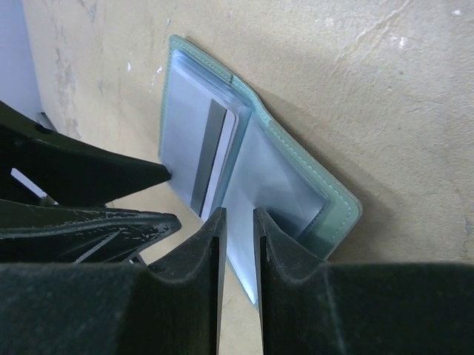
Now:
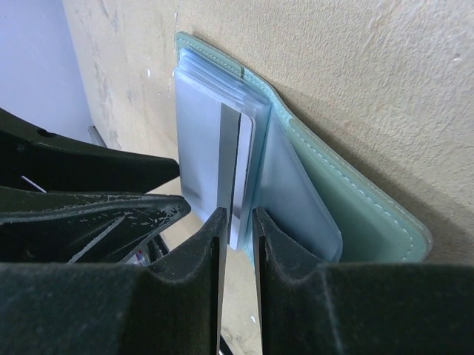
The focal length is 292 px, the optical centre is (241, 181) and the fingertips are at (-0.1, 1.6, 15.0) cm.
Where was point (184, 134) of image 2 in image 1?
[172, 126]
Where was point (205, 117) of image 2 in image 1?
[195, 110]
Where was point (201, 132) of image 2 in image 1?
[189, 123]
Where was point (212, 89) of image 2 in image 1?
[205, 87]
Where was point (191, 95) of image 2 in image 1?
[185, 89]
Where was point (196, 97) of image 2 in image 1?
[189, 92]
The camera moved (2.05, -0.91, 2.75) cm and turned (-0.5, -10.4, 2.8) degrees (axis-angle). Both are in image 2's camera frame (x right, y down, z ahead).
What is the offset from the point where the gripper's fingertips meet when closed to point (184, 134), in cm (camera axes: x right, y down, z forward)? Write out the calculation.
Match in image 1: (172, 126)
Lens distortion: small
Without the rotation = (172, 126) rotated by (0.5, 10.4, -2.8) degrees = (224, 127)
Disparity in x = 224 - 184 = 40 px
Pixels from centre = 224 - 241 = -17 px
Depth = (focal length * move right - pixels from centre * move ahead) / disparity = (292 * 2.05 - (-17) * 2.75) / 40 = (598.6 - (-46.75)) / 40 = 645.35 / 40 = 16.1 cm
Right of the camera = (x - centre x) * depth / focal length = (184 - 241) * 16.1 / 292 = -3.1 cm
Down from the camera = (y - centre y) * depth / focal length = (134 - 181) * 16.1 / 292 = -2.6 cm
From the fingertips = (right, down, depth) - fingertips = (-3.1, -2.6, 16.1) - (-0.1, 1.6, 15.0) = (-3.0, -4.2, 1.1) cm
Between the fingers? no
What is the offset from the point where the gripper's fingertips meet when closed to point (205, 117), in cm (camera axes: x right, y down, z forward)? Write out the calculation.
Match in image 1: (195, 110)
Lens distortion: small
Without the rotation = (195, 110) rotated by (0.5, 10.4, -2.8) degrees = (245, 109)
Disparity in x = 245 - 205 = 40 px
Pixels from centre = 245 - 241 = 4 px
Depth = (focal length * move right - pixels from centre * move ahead) / disparity = (292 * 2.05 - 4 * 2.75) / 40 = (598.6 - 11) / 40 = 587.6 / 40 = 14.7 cm
Right of the camera = (x - centre x) * depth / focal length = (205 - 241) * 14.7 / 292 = -1.8 cm
Down from the camera = (y - centre y) * depth / focal length = (117 - 181) * 14.7 / 292 = -3.2 cm
From the fingertips = (right, down, depth) - fingertips = (-1.8, -3.2, 14.7) - (-0.1, 1.6, 15.0) = (-1.7, -4.8, -0.3) cm
Between the fingers? no
